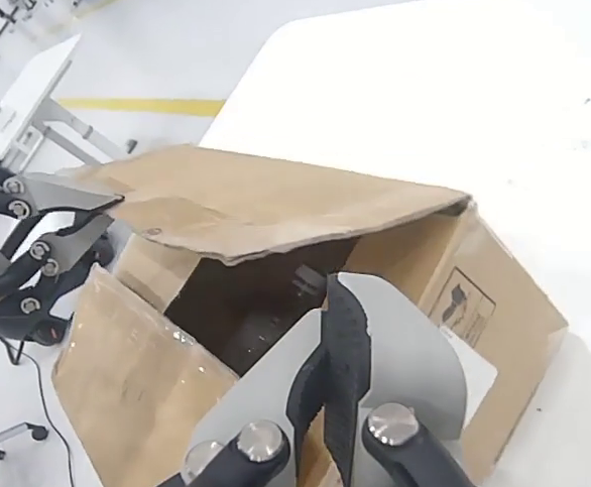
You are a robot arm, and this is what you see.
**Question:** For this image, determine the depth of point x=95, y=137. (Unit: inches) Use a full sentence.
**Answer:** From where the picture was taken, point x=95, y=137 is about 85.7in away.

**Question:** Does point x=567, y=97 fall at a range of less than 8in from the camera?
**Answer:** No

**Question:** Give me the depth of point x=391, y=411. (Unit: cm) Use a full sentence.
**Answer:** Point x=391, y=411 is at a depth of 8.2cm.

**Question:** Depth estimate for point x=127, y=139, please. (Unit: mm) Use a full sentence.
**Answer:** The distance between the lens and point x=127, y=139 is 3074mm.

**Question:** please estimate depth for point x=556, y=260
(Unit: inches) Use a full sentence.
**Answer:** The range from the camera to point x=556, y=260 is 13.8in.

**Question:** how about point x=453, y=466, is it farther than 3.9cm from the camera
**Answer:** Yes

